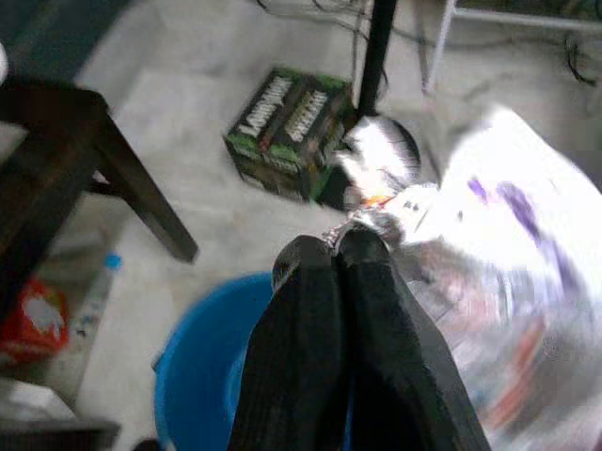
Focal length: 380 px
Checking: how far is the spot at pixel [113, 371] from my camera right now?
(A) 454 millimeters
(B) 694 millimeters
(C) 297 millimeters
(B) 694 millimeters
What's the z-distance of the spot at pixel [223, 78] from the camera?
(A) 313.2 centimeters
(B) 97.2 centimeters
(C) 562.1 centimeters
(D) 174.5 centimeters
(B) 97.2 centimeters
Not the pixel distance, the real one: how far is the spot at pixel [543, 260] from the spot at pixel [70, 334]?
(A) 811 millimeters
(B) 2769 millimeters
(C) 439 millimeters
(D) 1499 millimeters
(A) 811 millimeters
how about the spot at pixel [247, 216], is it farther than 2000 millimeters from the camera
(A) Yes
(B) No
(B) No
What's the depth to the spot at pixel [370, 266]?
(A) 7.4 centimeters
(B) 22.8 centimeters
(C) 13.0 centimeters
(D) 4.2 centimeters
(A) 7.4 centimeters
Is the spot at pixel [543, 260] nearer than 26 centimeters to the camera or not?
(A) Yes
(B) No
(A) Yes
